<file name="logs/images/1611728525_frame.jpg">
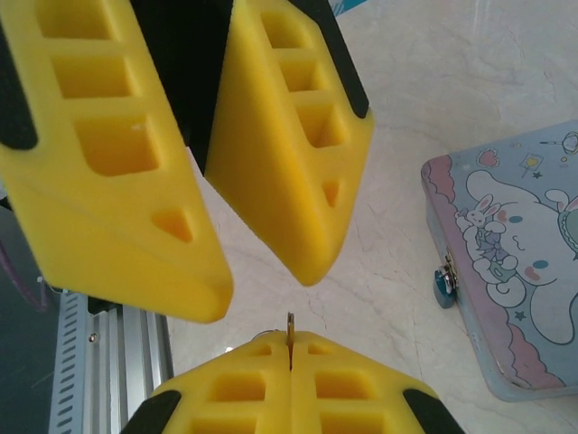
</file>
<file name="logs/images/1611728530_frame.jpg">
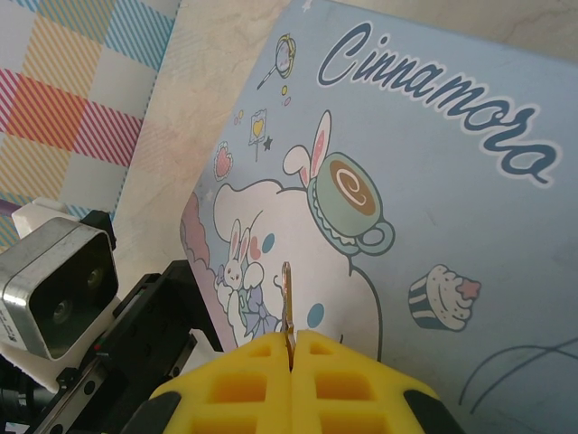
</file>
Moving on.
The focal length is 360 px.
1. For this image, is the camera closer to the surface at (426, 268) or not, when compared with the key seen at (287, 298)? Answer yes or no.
Yes
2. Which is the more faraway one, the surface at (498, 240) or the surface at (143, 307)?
surface at (143, 307)
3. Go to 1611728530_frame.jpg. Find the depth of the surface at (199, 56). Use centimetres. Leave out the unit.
42.8
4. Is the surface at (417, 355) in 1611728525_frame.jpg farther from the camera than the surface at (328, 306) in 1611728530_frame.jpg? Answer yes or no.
Yes
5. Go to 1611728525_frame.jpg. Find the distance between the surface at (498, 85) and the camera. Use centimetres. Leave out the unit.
40.5
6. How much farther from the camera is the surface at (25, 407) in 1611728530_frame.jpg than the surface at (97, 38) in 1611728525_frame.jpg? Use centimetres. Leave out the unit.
11.3
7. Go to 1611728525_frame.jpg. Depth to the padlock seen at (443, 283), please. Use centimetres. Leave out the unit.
27.6
